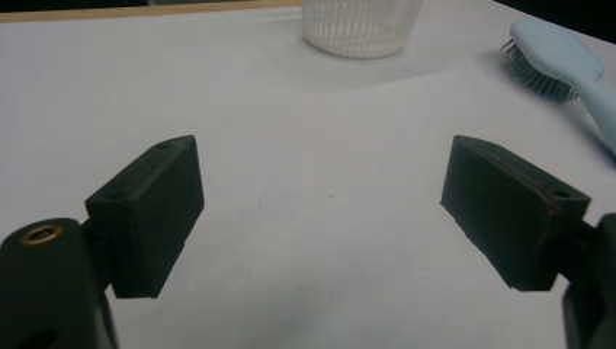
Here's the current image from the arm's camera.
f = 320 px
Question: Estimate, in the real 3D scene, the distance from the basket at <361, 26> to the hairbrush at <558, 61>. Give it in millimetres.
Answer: It comes to 193 millimetres.

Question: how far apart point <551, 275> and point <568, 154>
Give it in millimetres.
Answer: About 240 millimetres apart.

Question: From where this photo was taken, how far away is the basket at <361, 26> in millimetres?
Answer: About 307 millimetres.

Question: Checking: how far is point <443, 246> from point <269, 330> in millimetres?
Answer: Approximately 101 millimetres.

